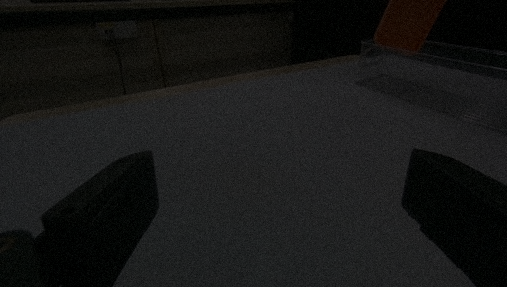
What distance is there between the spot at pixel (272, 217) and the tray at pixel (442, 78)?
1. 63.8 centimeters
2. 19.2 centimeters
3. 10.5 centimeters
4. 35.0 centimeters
4.
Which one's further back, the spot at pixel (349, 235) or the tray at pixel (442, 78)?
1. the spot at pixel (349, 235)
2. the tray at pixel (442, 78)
2.
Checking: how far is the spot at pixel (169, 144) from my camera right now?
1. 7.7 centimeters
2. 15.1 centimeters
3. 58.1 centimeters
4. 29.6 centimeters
4.
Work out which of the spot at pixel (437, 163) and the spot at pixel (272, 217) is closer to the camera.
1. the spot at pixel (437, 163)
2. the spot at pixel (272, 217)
1.
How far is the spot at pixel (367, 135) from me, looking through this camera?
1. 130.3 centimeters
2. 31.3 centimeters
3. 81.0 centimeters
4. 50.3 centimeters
2.
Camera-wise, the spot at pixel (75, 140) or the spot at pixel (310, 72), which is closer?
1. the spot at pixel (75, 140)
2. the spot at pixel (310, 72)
1.
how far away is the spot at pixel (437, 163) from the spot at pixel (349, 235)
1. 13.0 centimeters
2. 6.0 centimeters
1.
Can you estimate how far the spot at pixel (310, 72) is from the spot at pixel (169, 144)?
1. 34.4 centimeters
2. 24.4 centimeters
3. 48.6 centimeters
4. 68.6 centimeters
1.
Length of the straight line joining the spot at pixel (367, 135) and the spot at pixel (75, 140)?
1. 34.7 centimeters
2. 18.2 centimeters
1.
